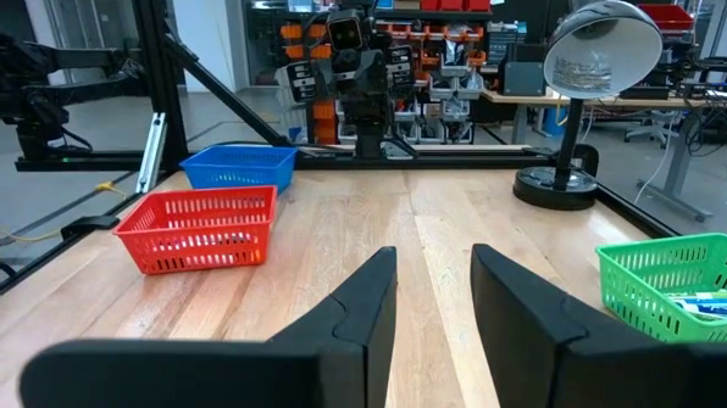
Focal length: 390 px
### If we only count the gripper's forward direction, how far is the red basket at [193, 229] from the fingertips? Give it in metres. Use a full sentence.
Depth-wise, along the approach, the red basket at [193, 229] lies in front of the fingers by 0.257 meters.

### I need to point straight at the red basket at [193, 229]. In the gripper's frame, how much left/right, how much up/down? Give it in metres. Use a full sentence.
The in-plane displacement from the gripper axis to the red basket at [193, 229] amounts to 0.210 meters left and 0.116 meters down.

